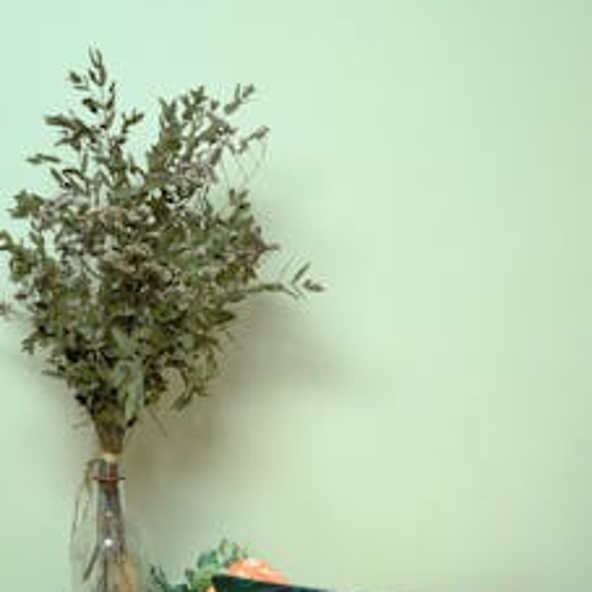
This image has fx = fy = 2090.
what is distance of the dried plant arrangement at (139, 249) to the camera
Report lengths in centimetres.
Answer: Its depth is about 212.0 centimetres.
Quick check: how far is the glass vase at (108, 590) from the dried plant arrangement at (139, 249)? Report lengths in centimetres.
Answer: Around 34.7 centimetres, point to point.
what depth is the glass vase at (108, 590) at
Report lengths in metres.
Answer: Roughly 2.120 metres.
